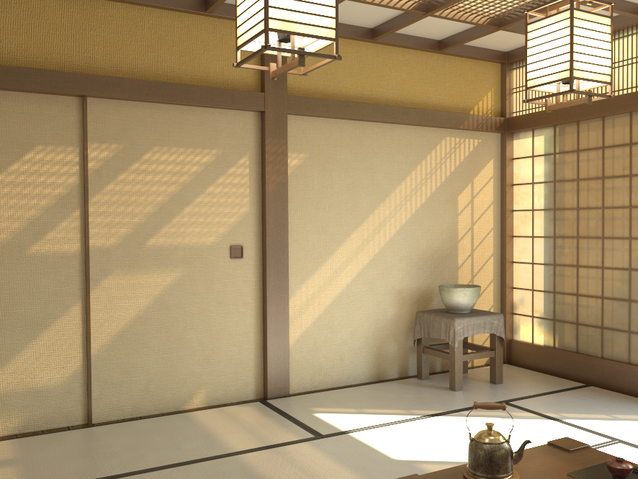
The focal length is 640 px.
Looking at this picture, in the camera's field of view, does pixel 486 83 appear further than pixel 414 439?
Yes

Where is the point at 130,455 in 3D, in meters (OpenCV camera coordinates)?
(-1.10, 1.27, 3.78)

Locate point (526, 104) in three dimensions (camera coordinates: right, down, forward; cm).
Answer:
(196, -128, 596)

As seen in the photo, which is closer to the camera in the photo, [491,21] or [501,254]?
[491,21]

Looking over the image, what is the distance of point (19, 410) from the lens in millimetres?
4243

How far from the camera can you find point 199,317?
478cm

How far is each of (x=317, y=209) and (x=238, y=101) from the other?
107 centimetres

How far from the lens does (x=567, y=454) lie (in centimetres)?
275

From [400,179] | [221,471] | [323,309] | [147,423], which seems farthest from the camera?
[400,179]

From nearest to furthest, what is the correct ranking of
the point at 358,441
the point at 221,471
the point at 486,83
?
the point at 221,471
the point at 358,441
the point at 486,83

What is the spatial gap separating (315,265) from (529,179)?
2.27 meters

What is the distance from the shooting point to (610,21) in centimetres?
232

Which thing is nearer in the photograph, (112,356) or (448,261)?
(112,356)

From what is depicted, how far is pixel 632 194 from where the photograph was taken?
4993 millimetres

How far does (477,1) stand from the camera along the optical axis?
4.69 meters

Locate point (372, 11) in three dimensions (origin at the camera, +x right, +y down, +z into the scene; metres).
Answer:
(0.42, -1.76, 4.94)

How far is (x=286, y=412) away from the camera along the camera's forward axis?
4595mm

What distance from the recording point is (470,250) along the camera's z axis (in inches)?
236

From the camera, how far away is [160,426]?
433 cm

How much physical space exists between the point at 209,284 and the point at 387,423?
5.40ft

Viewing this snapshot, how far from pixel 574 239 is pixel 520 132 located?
118 cm

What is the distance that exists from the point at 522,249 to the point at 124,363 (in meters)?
3.72

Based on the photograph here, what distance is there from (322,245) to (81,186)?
1893 millimetres
